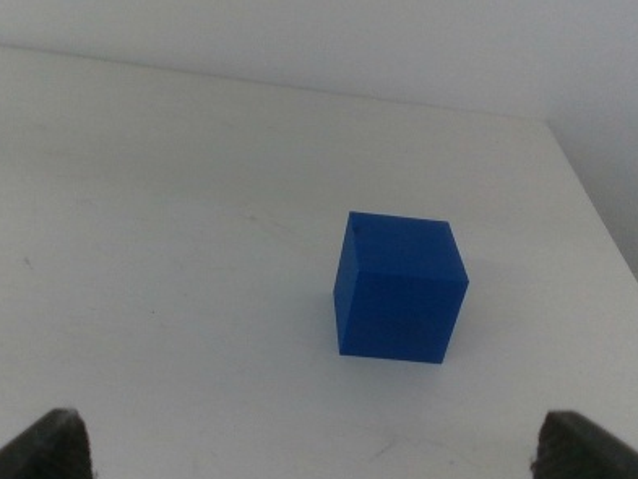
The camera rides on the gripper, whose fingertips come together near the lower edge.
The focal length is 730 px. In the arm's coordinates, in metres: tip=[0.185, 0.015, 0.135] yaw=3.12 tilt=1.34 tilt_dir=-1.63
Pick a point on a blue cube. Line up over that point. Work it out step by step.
Blue cube: at (401, 281)
Going straight down, the gripper lands: below the picture
Error right in the picture ≈ 0.061 m
Error up in the picture ≈ 0.187 m
Picture right, in the arm's axes = (cos(yaw), sin(yaw)) = (cos(3.12), sin(3.12)) = (-1.000, 0.022)
Picture up, in the arm's axes = (-sin(yaw), cos(yaw)) = (-0.022, -1.000)
Move = error right * picture right + error up * picture up = 0.061 * (-1.000, 0.022) + 0.187 * (-0.022, -1.000) = (-0.065, -0.186) m
Target = tip + move = (0.185, 0.015) + (-0.065, -0.186) = (0.120, -0.171) m
Length of the move = sqrt((-0.065)^2 + (-0.186)^2) = 0.197 m
Lined up to begin with (within 0.02 m)? 0.197 >= 0.02, so no
